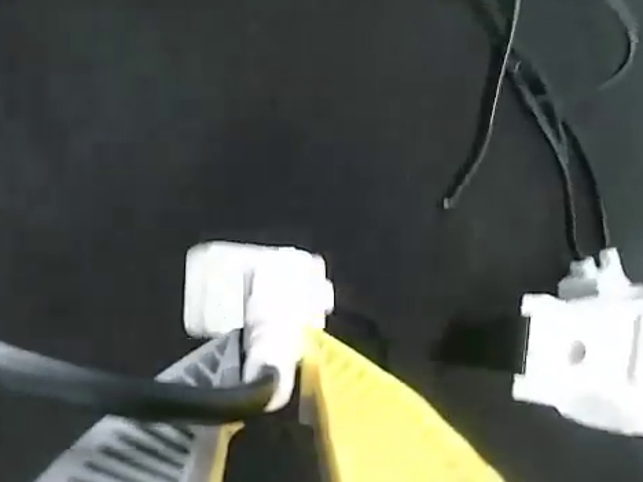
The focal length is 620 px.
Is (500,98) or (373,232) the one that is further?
(500,98)

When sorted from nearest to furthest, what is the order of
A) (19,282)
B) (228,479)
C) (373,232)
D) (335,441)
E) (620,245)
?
1. (335,441)
2. (19,282)
3. (228,479)
4. (373,232)
5. (620,245)

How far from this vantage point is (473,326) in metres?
0.303

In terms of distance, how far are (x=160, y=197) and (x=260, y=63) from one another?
68mm

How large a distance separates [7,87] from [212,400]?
142 mm

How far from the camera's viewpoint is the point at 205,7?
0.755 ft

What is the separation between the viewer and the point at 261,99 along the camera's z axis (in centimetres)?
24.2

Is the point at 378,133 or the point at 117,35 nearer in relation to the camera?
the point at 117,35

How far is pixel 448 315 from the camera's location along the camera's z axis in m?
0.294

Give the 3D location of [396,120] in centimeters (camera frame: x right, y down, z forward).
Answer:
(3.3, -5.4, 28.1)

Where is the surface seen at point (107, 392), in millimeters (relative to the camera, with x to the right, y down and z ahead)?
(-29, 21, 85)

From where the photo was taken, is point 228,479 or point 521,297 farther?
point 521,297

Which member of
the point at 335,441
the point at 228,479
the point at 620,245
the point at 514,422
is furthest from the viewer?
the point at 620,245

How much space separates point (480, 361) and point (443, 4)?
0.565 feet

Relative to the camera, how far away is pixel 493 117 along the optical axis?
0.318m

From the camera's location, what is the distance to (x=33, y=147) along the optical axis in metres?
0.193

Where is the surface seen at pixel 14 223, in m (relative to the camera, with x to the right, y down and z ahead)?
(-0.094, -0.005, 0.189)

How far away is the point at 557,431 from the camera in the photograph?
33.9cm

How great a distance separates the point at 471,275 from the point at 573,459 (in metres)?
0.127

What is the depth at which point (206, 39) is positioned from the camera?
0.230 metres

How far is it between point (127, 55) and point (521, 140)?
0.208 meters

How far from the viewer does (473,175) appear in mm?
308

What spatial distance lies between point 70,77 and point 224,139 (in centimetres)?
5.7
